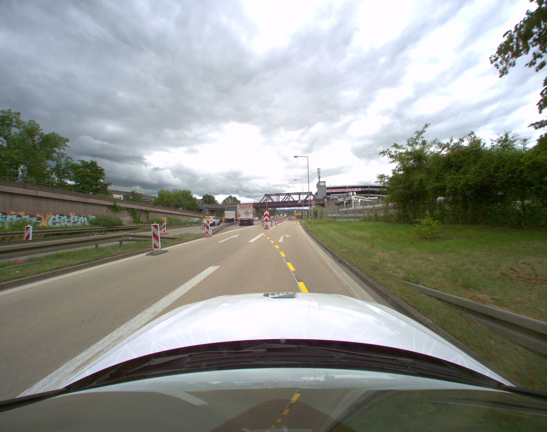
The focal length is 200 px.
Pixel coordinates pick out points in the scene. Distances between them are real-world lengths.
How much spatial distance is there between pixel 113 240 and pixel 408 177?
17.8 metres

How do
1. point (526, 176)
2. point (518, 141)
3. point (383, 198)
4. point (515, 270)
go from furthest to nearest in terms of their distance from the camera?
point (383, 198)
point (518, 141)
point (526, 176)
point (515, 270)

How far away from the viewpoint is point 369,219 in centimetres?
2242

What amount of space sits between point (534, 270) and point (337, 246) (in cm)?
495

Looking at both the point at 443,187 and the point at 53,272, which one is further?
the point at 443,187

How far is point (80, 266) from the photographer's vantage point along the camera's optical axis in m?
6.19

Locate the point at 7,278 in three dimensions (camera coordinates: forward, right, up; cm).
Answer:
(473, -625, -145)

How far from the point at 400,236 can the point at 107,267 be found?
12.4m

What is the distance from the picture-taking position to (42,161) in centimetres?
3513

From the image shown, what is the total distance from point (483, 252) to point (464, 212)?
23.0 feet

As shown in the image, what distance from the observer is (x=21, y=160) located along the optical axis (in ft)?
111

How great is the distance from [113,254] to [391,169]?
16.4 m

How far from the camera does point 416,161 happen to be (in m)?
13.8

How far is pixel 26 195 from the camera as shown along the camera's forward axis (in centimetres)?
2271

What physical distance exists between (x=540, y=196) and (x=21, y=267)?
1728 centimetres

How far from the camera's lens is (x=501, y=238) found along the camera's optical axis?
7397 mm

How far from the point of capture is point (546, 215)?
309 inches

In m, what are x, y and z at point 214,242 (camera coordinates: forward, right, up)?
(12.11, -3.71, -1.62)

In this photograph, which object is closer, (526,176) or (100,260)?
(100,260)

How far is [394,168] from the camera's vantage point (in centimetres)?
1445

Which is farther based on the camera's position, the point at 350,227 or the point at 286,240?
the point at 350,227

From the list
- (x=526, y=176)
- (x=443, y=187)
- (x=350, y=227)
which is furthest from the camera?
(x=350, y=227)

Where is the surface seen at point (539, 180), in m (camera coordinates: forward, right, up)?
(7.93, 10.14, 1.31)
